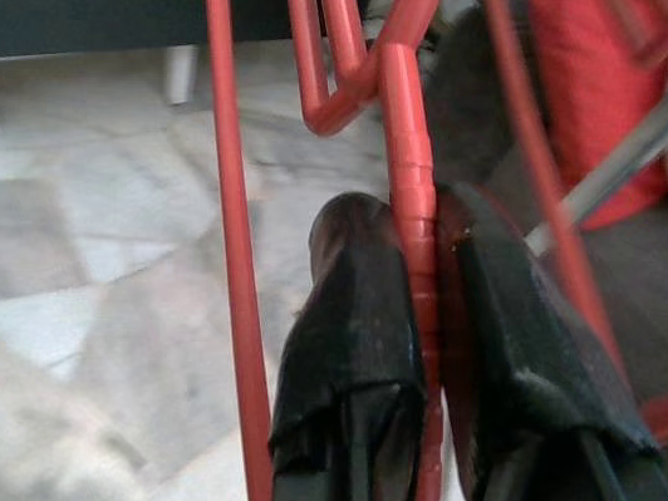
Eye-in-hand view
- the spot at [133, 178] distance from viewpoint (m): 0.966
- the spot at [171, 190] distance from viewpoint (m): 0.982
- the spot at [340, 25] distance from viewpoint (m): 0.114
